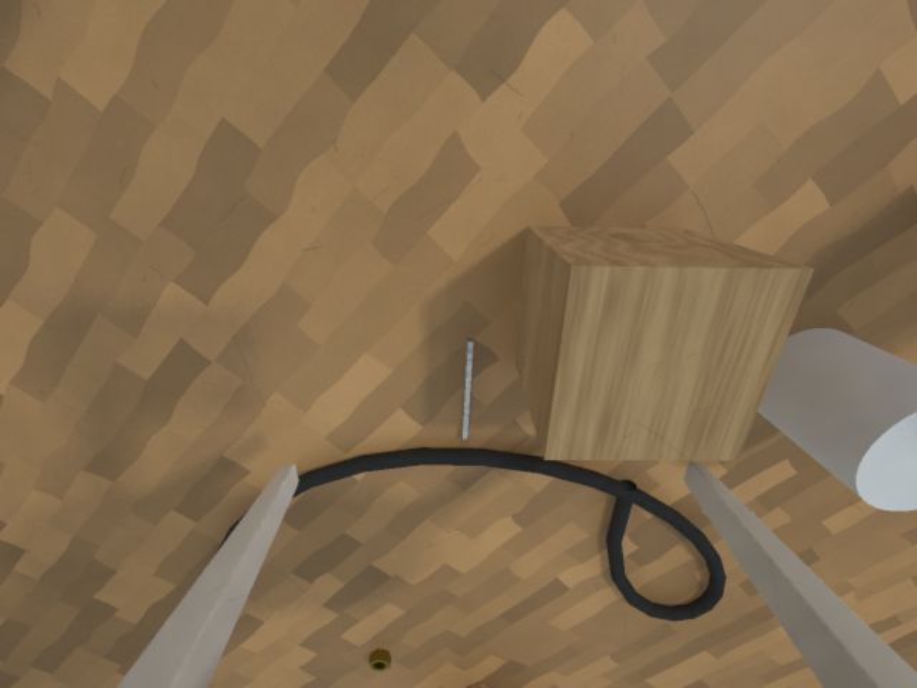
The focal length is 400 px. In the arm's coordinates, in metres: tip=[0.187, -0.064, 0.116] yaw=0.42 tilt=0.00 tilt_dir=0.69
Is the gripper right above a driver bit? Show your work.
Driver bit: at (467, 387)
Going straight down, the gripper lands at: (481, 386)
Error right in the picture ≈ -0.005 m
Error up in the picture ≈ 0.002 m
Picture right, in the arm's axes = (cos(yaw), sin(yaw)) = (cos(0.42), sin(0.42)) = (0.913, 0.408)
Picture up, in the arm's axes = (-sin(yaw), cos(yaw)) = (-0.408, 0.913)
Move = error right × picture right + error up × picture up = -0.005 × (0.913, 0.408) + 0.002 × (-0.408, 0.913) = (-0.005, 0.000) m
New position = tip + move = (0.187, -0.064) + (-0.005, 0.000) = (0.182, -0.064) m
Distance to move = √((-0.005)² + 0.000²) = 0.005 m
Lined up (within 0.02 m)? 0.005 < 0.02, so yes
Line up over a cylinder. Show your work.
Cylinder: at (850, 413)
Going straight down, the gripper lands at: (481, 386)
Error right in the picture ≈ 0.095 m
Error up in the picture ≈ 0.012 m, ignoring height (the point only appears below the landing spot because of the viewpoint)
Picture right, in the arm's axes = (cos(yaw), sin(yaw)) = (cos(0.42), sin(0.42)) = (0.913, 0.408)
Picture up, in the arm's axes = (-sin(yaw), cos(yaw)) = (-0.408, 0.913)
Move = error right × picture right + error up × picture up = 0.095 × (0.913, 0.408) + 0.012 × (-0.408, 0.913) = (0.082, 0.050) m
New position = tip + move = (0.187, -0.064) + (0.082, 0.050) = (0.269, -0.014) m
Distance to move = √(0.082² + 0.050²) = 0.096 m
Lined up to begin with (within 0.02 m)? 0.096 ≥ 0.02, so no
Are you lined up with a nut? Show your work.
Nut: at (380, 660)
Going straight down, the gripper lands at: (481, 386)
Error right in the picture ≈ -0.045 m
Error up in the picture ≈ -0.155 m
Picture right, in the arm's axes = (cos(yaw), sin(yaw)) = (cos(0.42), sin(0.42)) = (0.913, 0.408)
Picture up, in the arm's axes = (-sin(yaw), cos(yaw)) = (-0.408, 0.913)
Move = error right × picture right + error up × picture up = -0.045 × (0.913, 0.408) + (-0.155) × (-0.408, 0.913) = (0.022, -0.160) m
New position = tip + move = (0.187, -0.064) + (0.022, -0.160) = (0.209, -0.224) m
Distance to move = √(0.022² + (-0.160)²) = 0.162 m
Lined up (within 0.02 m)? 0.162 ≥ 0.02, so no
